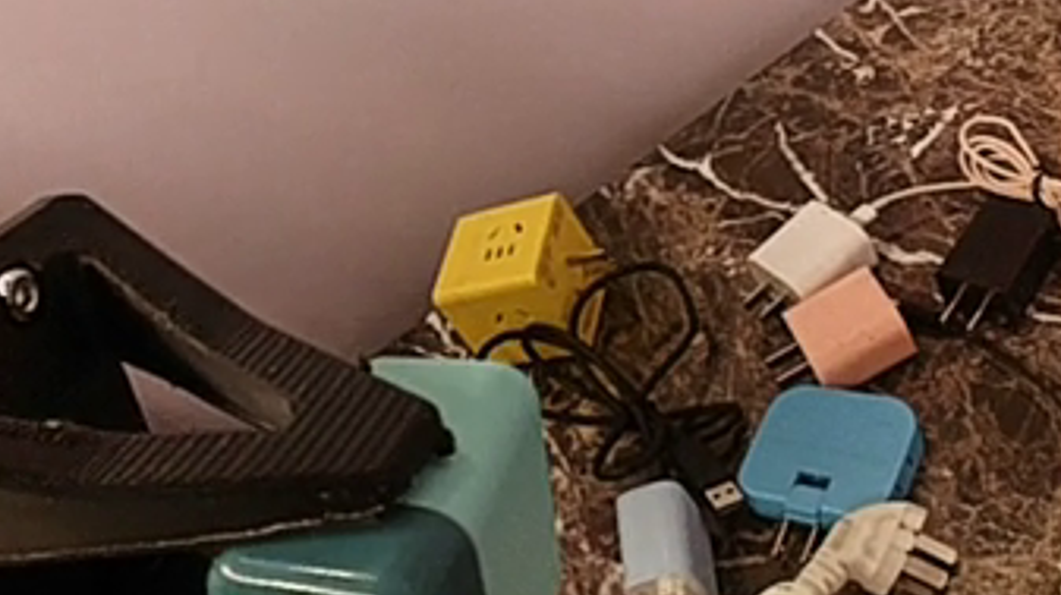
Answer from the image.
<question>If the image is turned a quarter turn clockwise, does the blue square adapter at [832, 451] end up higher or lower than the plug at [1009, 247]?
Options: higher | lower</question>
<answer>higher</answer>
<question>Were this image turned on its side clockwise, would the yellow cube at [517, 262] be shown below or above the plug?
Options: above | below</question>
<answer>above</answer>
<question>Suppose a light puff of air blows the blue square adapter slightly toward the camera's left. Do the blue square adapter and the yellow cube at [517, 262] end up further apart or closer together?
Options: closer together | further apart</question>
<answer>closer together</answer>
